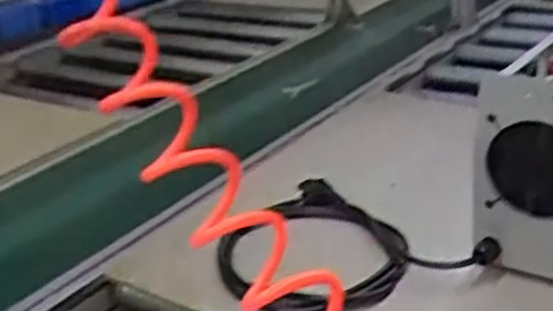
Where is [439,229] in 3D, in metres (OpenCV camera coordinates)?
(0.185, 0.084, 0.866)

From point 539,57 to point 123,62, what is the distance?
4.078ft

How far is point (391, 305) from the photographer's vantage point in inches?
33.81

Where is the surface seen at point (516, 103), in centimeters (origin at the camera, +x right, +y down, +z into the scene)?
(25.1, -5.5, 80.0)

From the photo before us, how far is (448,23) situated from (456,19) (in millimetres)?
25

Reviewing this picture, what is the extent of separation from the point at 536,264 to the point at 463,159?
144mm

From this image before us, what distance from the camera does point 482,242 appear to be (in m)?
0.856

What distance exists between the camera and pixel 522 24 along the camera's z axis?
5.788 ft

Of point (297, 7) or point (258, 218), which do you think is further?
point (297, 7)

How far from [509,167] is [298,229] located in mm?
326

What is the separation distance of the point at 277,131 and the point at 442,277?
0.588 metres

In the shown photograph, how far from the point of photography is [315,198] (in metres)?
1.030

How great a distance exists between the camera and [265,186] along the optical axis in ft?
3.926

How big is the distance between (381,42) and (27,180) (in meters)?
0.833

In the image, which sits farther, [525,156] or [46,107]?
[46,107]

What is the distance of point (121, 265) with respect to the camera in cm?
101.0

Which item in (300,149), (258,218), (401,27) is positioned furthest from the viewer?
(401,27)

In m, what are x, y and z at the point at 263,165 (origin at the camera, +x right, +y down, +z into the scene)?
(-0.020, 0.015, 1.184)

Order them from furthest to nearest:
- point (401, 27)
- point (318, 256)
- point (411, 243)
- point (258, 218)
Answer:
point (401, 27) → point (318, 256) → point (411, 243) → point (258, 218)

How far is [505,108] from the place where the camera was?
797 millimetres

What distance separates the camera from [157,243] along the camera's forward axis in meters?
1.056

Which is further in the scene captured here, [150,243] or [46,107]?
[46,107]

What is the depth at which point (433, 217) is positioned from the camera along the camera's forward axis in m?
0.862
